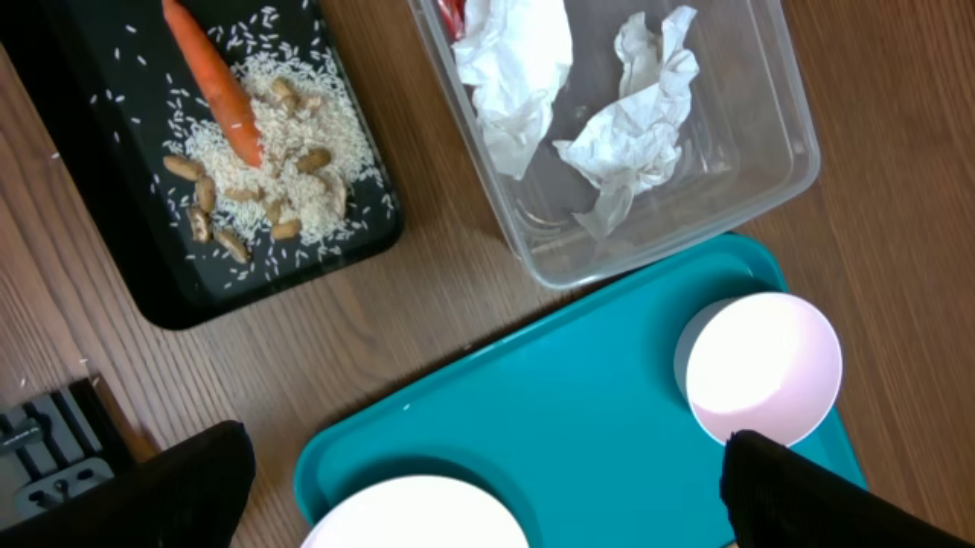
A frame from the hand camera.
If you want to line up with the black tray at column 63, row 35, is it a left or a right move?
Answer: Left.
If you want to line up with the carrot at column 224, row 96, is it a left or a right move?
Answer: Left.
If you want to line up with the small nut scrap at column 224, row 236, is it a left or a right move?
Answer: Left.
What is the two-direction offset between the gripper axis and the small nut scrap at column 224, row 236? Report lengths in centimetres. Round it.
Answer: Left by 19cm, down by 6cm.
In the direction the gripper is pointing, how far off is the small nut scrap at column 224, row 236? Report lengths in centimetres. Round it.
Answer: About 26cm.
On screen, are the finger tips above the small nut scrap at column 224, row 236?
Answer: No.
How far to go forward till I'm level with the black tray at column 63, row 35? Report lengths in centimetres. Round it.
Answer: About 29cm.
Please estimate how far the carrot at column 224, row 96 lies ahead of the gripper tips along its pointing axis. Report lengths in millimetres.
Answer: About 268mm.
